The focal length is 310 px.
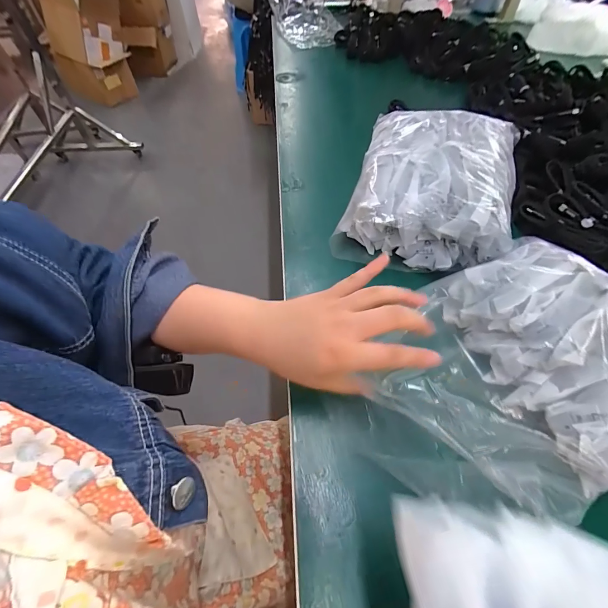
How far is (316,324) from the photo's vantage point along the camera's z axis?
0.806ft

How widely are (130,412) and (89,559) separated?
70mm

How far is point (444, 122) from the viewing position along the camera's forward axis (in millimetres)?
442

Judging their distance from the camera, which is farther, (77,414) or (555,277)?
(555,277)

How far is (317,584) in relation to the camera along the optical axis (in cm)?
23.4

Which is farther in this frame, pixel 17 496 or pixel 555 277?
pixel 555 277

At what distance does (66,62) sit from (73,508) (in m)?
2.829

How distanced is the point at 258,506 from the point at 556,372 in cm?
35.6

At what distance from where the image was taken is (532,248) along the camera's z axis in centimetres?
33.5

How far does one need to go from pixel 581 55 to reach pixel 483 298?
926mm

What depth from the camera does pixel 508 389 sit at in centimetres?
30.6

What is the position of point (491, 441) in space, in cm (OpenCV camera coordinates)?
(13.5, 9.9, 22.5)

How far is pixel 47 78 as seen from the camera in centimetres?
150.6

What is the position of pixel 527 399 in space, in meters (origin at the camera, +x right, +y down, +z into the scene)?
(0.207, 0.088, 0.290)

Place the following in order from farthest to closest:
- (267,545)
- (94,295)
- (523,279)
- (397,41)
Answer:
(397,41) → (267,545) → (523,279) → (94,295)

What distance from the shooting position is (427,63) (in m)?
0.707

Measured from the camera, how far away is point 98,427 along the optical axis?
0.175 meters

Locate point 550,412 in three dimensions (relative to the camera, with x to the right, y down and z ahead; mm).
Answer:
(217, 95, 276)

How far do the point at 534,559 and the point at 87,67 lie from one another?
2735mm

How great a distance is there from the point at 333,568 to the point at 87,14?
8.745ft

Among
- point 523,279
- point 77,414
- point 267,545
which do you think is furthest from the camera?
point 267,545

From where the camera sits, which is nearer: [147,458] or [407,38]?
[147,458]

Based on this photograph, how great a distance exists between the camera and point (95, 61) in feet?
6.315
